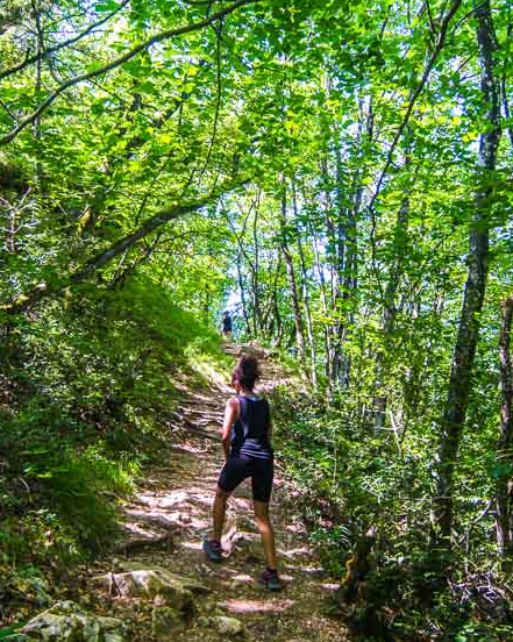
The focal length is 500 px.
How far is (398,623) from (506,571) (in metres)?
2.34

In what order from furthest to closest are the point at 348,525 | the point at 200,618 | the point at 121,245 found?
1. the point at 121,245
2. the point at 348,525
3. the point at 200,618

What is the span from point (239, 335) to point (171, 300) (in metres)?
31.7

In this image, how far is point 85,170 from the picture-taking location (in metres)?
7.41

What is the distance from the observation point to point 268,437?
549 cm

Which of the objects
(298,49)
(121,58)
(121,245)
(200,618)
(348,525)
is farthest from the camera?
(121,245)

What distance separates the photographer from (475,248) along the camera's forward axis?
19.9 feet

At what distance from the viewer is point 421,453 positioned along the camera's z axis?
6391mm

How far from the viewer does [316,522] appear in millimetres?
7214

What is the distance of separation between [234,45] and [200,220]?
20.1 feet

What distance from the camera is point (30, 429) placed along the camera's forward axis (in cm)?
538

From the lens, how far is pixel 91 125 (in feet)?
25.8

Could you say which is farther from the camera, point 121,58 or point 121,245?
point 121,245

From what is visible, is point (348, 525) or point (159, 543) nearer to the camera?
point (159, 543)

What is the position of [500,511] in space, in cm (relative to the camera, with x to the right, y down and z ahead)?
(299, 235, 591)

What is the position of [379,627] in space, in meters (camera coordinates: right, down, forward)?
(1.24, 3.07, 4.61)

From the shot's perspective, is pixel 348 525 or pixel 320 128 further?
pixel 320 128

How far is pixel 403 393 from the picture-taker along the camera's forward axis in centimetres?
713

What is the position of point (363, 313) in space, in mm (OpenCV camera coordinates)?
(1874, -51, 9076)

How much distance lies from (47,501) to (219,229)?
7.09 metres

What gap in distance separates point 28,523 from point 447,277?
582 cm

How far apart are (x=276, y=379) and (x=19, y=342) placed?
39.7 feet

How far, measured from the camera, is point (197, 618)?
4198mm
